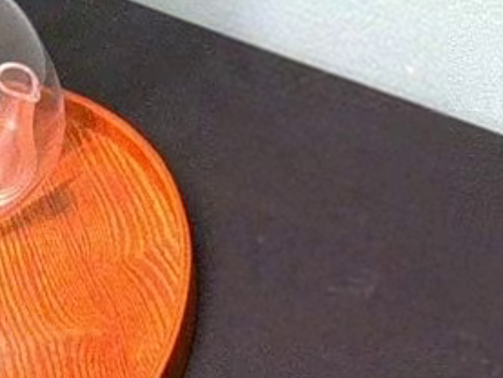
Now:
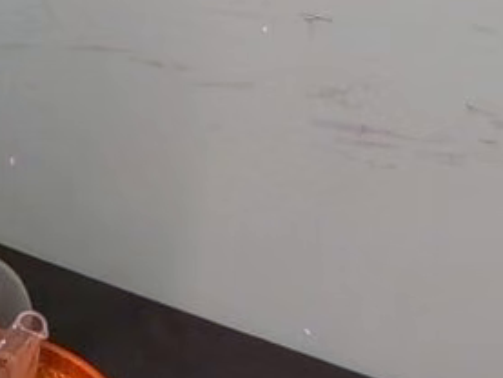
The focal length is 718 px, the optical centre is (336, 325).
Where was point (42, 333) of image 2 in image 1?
[32, 91]
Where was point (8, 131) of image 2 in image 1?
out of view
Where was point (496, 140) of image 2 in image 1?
out of view
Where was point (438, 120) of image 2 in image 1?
out of view
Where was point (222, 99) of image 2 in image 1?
out of view
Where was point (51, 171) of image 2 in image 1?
out of view
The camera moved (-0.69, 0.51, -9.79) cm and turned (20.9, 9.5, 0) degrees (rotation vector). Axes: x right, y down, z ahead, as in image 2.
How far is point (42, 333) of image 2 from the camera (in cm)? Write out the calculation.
Match in image 1: (32, 91)
Lens distortion: small
Corrected for the turn = (32, 91) rotated by (-20.9, -9.5, 0) degrees = (-101, 353)
Parallax in x = -101 - 42 = -143 px
Pixels from centre = -101 - 336 = -437 px
Depth = (focal length * move right - pixels from centre * move ahead) / parallax = (718 * (-0.69) - (-437) * (-9.79)) / (-143) = (-495.42 - 4278.23) / (-143) = -4773.65 / (-143) = 33.4 cm
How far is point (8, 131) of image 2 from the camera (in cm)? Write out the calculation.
Match in image 1: out of view, so can't triangulate
Estimated depth ≈ 57.5 cm
